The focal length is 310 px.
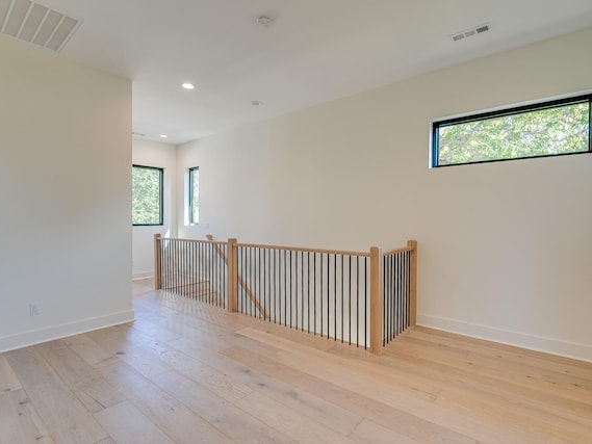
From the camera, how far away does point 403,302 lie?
348 cm

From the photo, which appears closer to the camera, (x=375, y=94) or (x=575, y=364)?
(x=575, y=364)

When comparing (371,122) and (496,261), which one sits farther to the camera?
(371,122)

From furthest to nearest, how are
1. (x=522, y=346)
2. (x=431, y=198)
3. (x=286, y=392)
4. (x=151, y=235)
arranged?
(x=151, y=235) > (x=431, y=198) > (x=522, y=346) > (x=286, y=392)

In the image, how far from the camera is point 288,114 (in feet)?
16.3

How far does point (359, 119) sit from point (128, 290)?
362 cm

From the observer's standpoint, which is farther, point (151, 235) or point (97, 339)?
point (151, 235)

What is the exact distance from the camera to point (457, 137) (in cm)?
337

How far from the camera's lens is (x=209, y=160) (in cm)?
643

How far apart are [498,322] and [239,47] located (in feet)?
12.2

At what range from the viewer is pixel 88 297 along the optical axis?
3544 millimetres

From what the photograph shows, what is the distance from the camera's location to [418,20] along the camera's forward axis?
2557 millimetres

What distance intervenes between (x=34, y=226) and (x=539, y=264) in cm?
490

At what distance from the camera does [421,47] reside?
116 inches

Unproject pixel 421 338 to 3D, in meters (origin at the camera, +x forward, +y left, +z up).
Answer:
(3.16, -1.31, -1.21)

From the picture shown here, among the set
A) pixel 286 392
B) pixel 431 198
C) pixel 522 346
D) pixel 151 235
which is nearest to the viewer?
pixel 286 392

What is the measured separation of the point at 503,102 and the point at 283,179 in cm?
312

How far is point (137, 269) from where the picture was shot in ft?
21.3

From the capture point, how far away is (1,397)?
2.24m

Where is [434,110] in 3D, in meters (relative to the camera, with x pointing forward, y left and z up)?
(3.43, -1.56, 1.25)

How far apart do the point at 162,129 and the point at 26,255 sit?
3455 millimetres

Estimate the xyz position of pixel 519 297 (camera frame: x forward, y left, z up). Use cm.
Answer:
(291, -216, -73)

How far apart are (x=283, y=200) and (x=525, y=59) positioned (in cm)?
348
